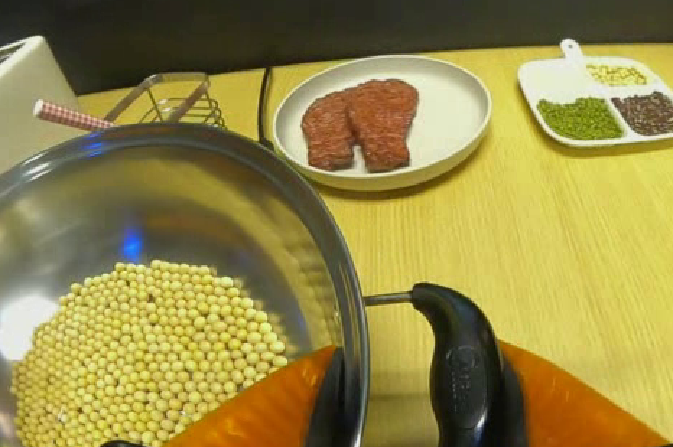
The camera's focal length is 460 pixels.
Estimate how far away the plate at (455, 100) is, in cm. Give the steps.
True size ≈ 20.1 cm
Opposite edges: (273, 123), (487, 123)
Size in the image = 487 - 273 = 214 px
Distance = focal length × true size / size in the image = 460 × 20.1 / 214 = 43.2 cm
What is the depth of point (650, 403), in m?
0.205
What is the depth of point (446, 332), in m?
0.122
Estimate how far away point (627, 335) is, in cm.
24.4
